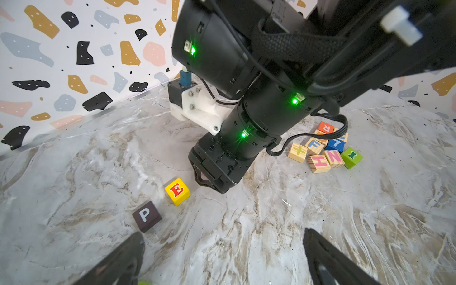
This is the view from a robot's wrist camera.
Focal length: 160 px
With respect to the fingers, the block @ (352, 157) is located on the right.
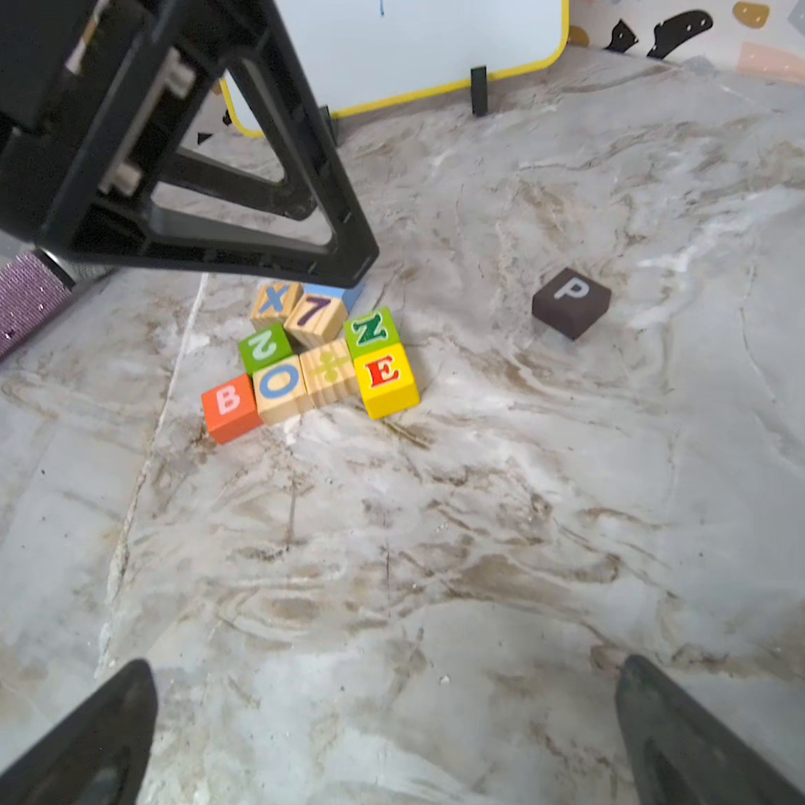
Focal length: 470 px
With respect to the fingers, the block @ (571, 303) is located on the right.
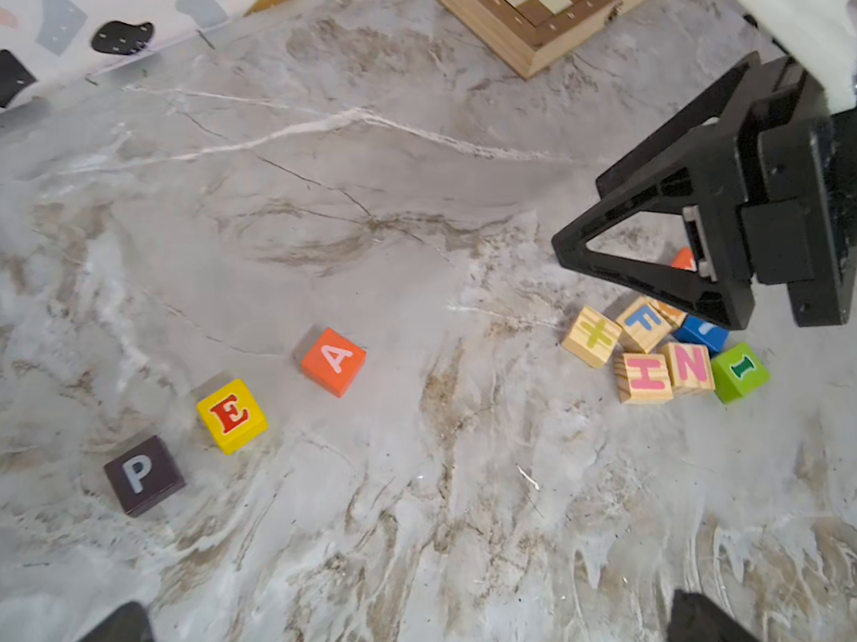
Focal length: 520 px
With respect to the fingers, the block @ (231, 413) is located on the left.
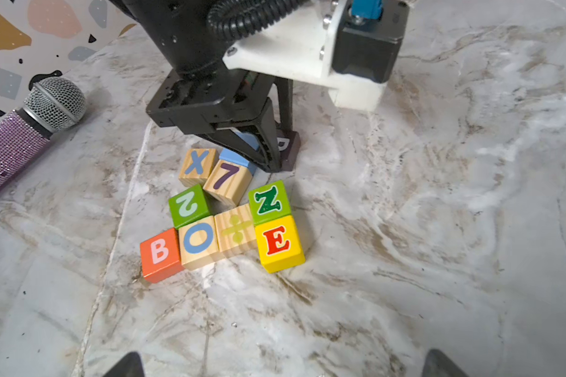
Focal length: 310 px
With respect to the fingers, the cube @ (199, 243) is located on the left.
